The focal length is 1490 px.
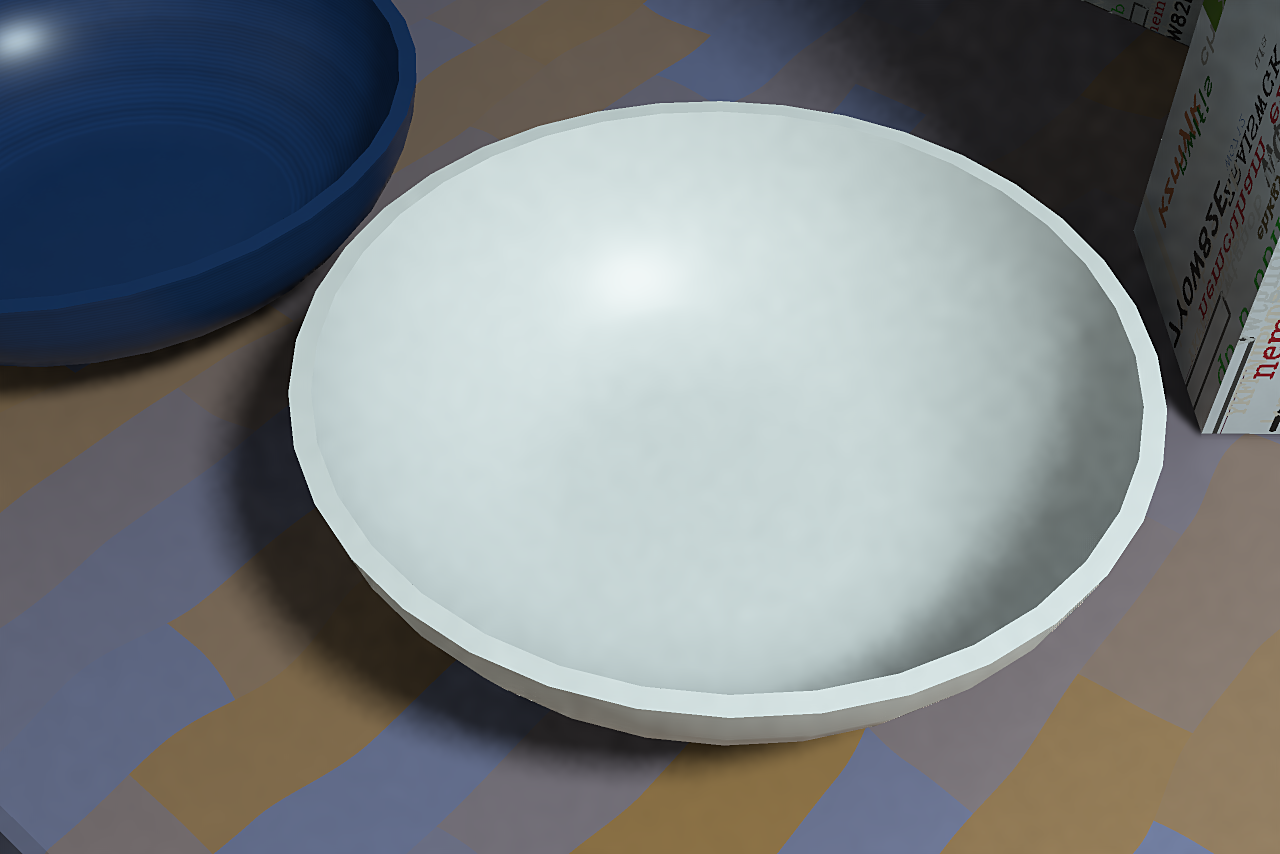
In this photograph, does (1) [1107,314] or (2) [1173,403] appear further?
(2) [1173,403]

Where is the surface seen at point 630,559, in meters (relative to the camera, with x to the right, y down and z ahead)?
(-0.001, 0.020, 0.220)

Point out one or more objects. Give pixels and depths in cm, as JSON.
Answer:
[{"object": "bowl", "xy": [727, 418], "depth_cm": 24.0}]

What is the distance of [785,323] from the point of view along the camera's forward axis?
0.250 meters

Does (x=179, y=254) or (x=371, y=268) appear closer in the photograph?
(x=371, y=268)

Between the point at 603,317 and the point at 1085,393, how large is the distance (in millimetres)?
80

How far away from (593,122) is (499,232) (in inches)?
0.93

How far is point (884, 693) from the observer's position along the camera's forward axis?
6.57 inches

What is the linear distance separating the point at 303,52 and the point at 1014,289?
147 mm

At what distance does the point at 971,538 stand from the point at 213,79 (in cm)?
17.8

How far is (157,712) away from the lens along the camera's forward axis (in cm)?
20.7

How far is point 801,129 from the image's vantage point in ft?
0.800

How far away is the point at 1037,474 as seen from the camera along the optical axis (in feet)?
0.710

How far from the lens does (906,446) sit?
0.772ft

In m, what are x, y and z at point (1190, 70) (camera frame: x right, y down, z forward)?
(0.092, -0.060, 0.249)

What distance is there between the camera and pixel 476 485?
0.226 metres

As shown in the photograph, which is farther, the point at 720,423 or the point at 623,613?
the point at 720,423

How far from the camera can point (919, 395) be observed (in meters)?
0.238
